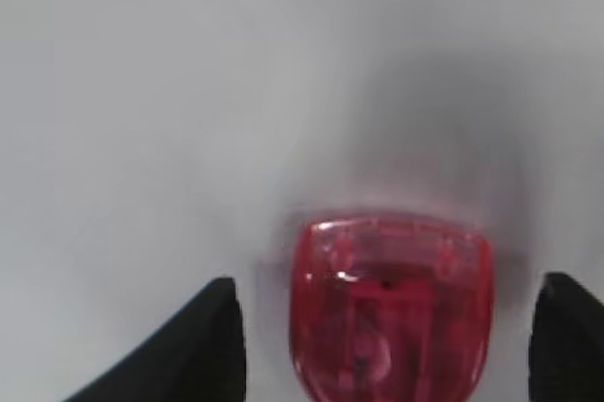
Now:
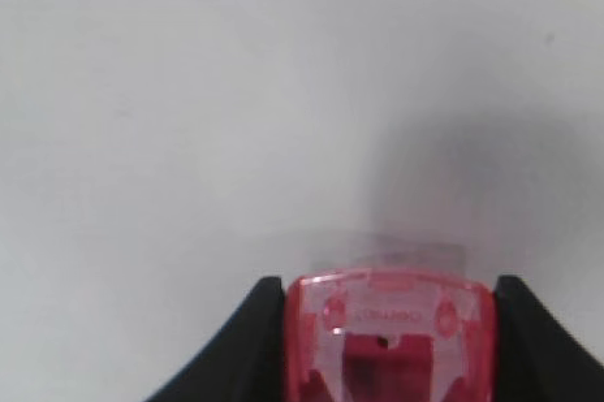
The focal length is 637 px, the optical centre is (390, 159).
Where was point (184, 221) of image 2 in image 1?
[118, 209]
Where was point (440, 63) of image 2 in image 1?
[375, 0]
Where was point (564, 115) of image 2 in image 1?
[520, 45]
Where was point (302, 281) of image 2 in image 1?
moved
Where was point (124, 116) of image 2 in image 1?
[31, 99]
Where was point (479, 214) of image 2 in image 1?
[440, 166]
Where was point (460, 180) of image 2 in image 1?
[414, 131]
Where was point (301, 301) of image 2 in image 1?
moved
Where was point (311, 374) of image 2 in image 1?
moved
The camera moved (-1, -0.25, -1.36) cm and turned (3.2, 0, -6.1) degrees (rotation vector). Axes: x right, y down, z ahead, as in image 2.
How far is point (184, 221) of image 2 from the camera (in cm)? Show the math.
In image 1: (118, 209)
Lens distortion: small
Corrected for the turn = (118, 209) rotated by (-3.2, 0, 6.1) degrees = (111, 216)
Parallax in x = 111 - 184 = -73 px
Pixels from centre = 111 - 390 = -279 px
Depth = (focal length × move right - pixels from centre × move ahead) / parallax = (637 × (-1) - (-279) × (-1.36)) / (-73) = (-637 - 379.44) / (-73) = -1016.44 / (-73) = 13.9 cm
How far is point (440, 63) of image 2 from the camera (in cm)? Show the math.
In image 1: (375, 0)
Lens distortion: small
Corrected for the turn = (375, 0) rotated by (-3.2, 0, 6.1) degrees = (390, 37)
Parallax in x = 390 - 440 = -50 px
Pixels from centre = 390 - 390 = 0 px
Depth = (focal length × move right - pixels from centre × move ahead) / parallax = (637 × (-1) - 0 × (-1.36)) / (-50) = (-637 - 0) / (-50) = -637 / (-50) = 12.7 cm
